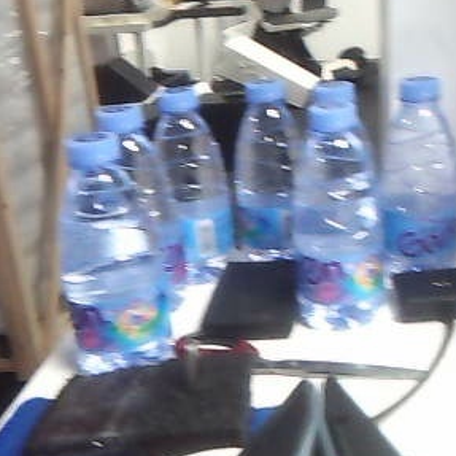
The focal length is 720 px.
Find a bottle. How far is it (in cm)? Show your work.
Location: (339, 235)
Opposite edges: (331, 106), (341, 328)
Size in the image = √((341 − 331)² + (328 − 106)²) = 222 px
True size ≈ 16.6 cm
Distance from the camera = focal length × true size ÷ size in the image = 720 × 16.6 ÷ 222 = 53.8 cm
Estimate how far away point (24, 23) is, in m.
1.879
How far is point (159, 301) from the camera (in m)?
0.499
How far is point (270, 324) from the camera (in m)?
0.539
